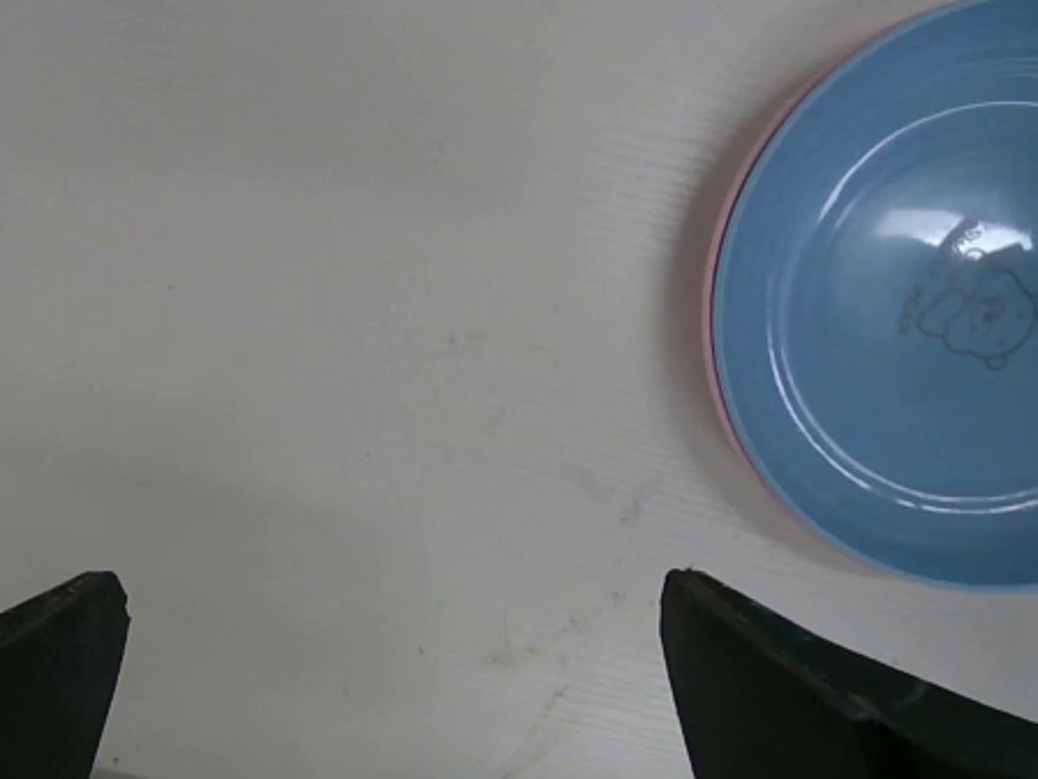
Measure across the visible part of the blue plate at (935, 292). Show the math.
Actual span ≈ 18.9 cm
Opposite edges: (932, 12), (932, 579)
Span in the image = 579 − 12 = 567 px
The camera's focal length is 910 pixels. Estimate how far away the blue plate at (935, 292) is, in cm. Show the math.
Depth = focal length × actual span ÷ span in the image = 910 × 18.9 ÷ 567 = 30.3 cm
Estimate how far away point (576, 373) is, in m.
0.343
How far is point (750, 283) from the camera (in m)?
0.312
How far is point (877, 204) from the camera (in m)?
0.312
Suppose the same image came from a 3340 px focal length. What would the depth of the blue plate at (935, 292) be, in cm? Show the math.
Depth = focal length × actual span ÷ span in the image = 3340 × 18.9 ÷ 567 = 111.3 cm
